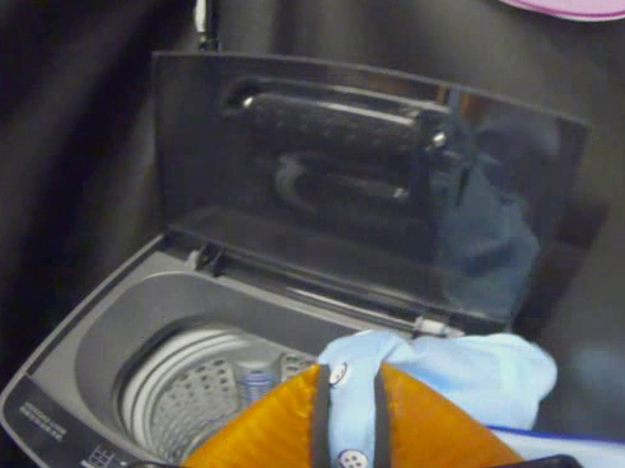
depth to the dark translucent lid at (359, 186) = 12.1 inches.
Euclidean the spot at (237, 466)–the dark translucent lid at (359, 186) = 10.0 inches.
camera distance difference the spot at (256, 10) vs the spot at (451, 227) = 5.2 inches.
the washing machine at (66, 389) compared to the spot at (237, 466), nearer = The spot at (237, 466).
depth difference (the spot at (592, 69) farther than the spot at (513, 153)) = 4.5 inches.
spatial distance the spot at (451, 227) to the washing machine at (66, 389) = 13.4 inches.
